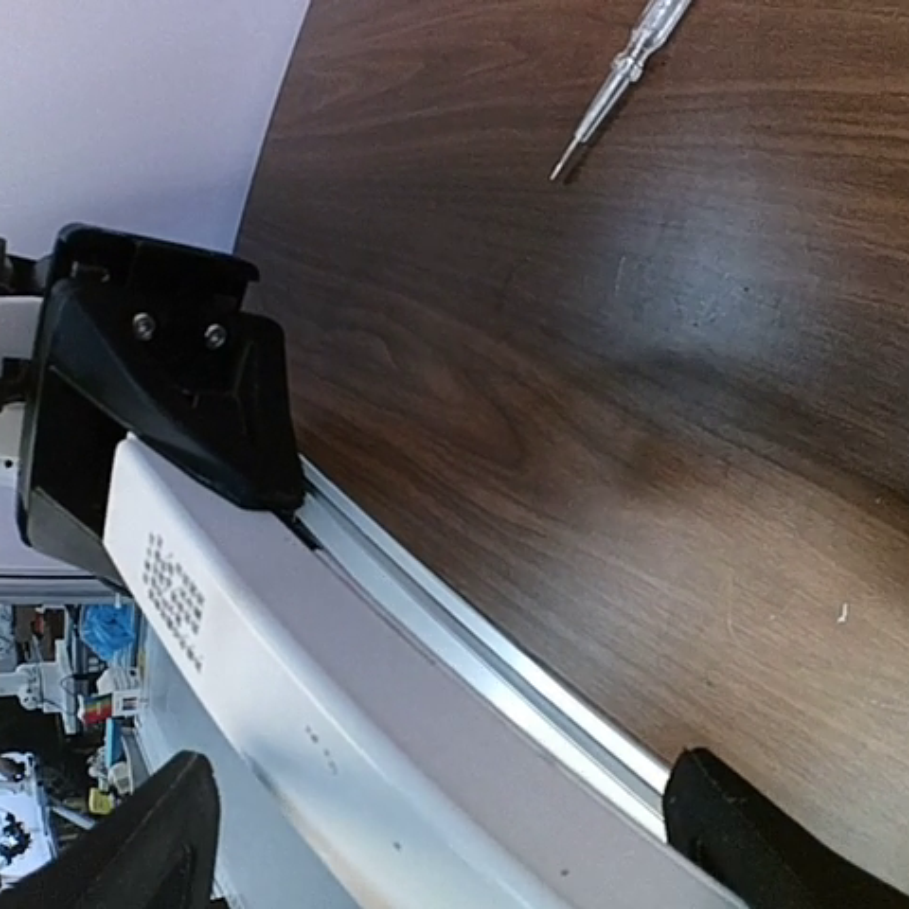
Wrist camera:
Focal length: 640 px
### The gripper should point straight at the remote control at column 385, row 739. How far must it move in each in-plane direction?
Left by 0.7 cm / up by 2.6 cm

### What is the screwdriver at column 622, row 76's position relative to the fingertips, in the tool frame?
Right by 8.0 cm / up by 14.0 cm / forward by 22.1 cm

